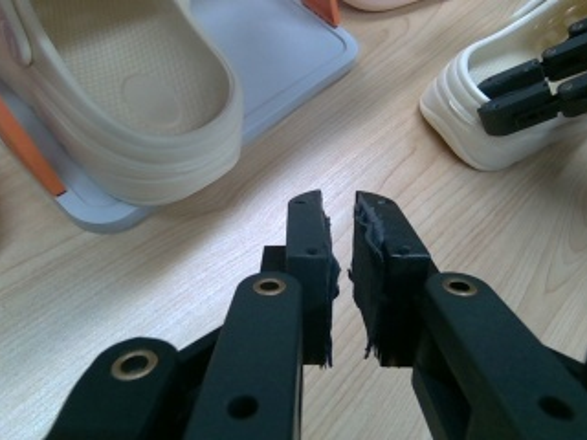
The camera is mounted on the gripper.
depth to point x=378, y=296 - 8.2 centimetres
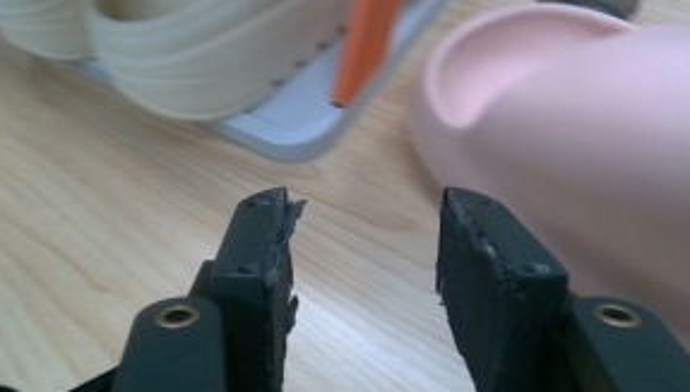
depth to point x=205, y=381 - 5.8 centimetres
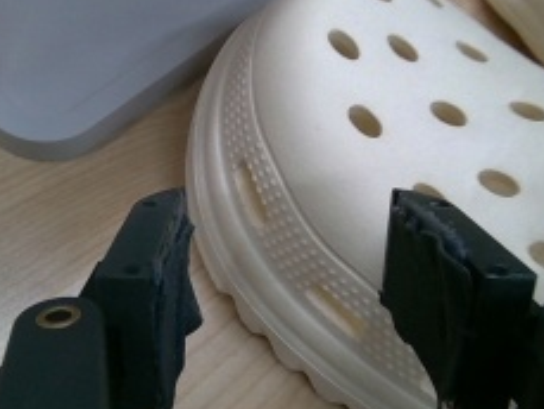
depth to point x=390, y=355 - 12.7 centimetres
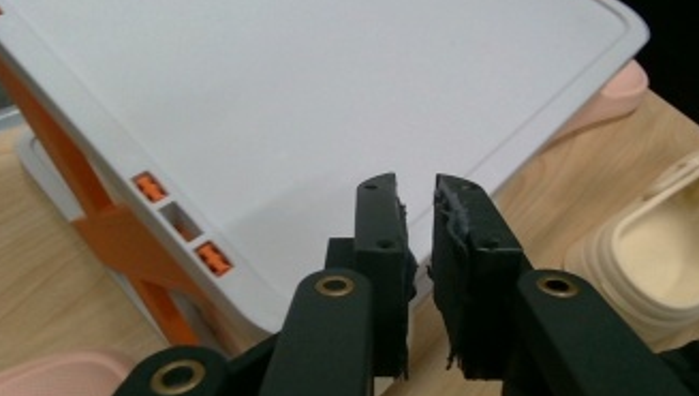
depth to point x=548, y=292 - 7.1 centimetres
